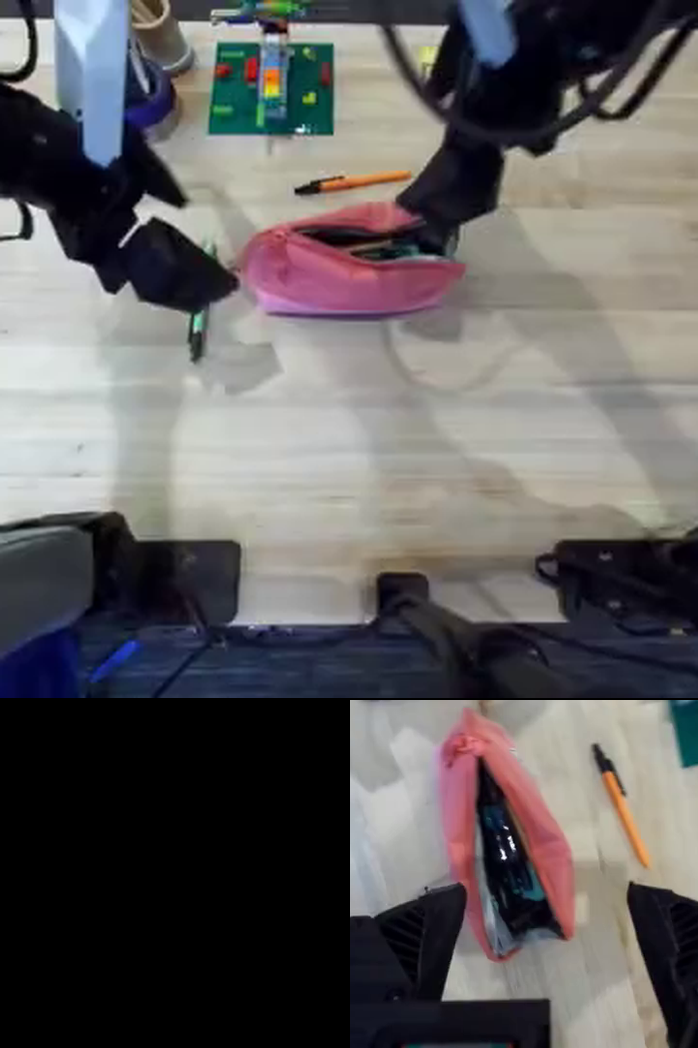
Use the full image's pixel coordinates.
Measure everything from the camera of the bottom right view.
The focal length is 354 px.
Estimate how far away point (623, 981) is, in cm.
40.3
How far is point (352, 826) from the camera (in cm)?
36.1
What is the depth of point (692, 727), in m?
0.39
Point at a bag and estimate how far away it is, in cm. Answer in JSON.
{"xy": [512, 864], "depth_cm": 34.6}
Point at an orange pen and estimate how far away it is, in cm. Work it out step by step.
Position in the image: (623, 807)
Edges: (596, 743), (648, 867)
Apparent size = √((648 − 596)² + (867 − 743)²) = 134 px
True size ≈ 14.5 cm
Depth = focal length × true size / apparent size = 354 × 14.5 / 134 = 38.3 cm
